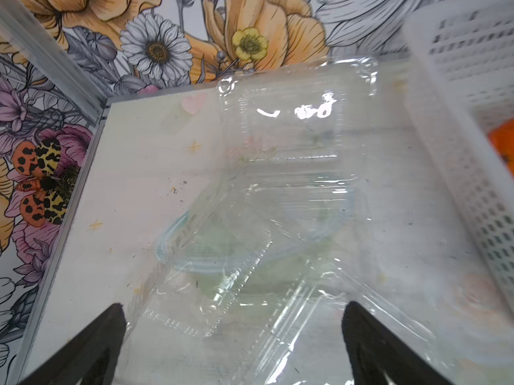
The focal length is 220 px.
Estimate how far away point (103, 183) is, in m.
0.403
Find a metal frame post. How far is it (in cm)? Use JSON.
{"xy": [76, 94], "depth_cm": 44.7}
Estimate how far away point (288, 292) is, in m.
0.264
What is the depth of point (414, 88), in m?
0.263
